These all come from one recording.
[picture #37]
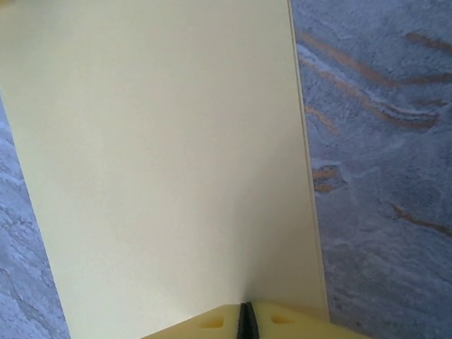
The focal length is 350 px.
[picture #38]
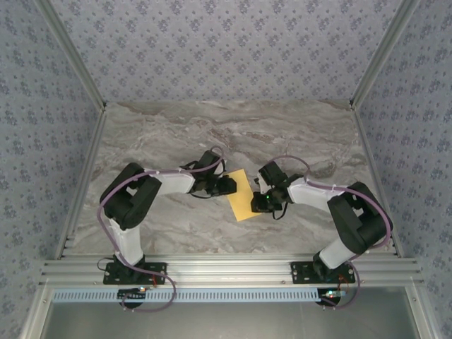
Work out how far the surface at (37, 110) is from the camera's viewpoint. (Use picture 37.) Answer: 11.0 cm
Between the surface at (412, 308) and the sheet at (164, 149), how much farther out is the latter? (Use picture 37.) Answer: 2.0 cm
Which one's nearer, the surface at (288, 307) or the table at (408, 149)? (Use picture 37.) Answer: the table at (408, 149)
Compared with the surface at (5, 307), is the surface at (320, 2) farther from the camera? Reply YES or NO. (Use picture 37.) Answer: NO
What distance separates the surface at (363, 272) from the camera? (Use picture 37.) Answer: 7.4 cm
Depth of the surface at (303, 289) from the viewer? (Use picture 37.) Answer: 8.2 cm
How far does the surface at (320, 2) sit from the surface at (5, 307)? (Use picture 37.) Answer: 16.8 cm
